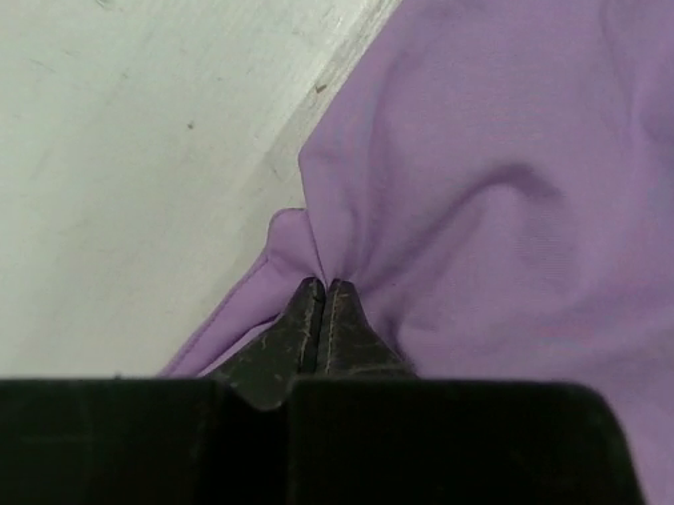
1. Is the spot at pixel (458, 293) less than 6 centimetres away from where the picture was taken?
No
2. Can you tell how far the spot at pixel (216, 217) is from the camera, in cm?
18.9 centimetres
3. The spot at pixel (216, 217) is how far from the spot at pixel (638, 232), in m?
0.140 metres
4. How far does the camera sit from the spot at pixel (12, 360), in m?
0.199 metres
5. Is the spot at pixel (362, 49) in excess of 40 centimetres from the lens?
No
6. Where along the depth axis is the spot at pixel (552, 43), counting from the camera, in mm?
153 millimetres
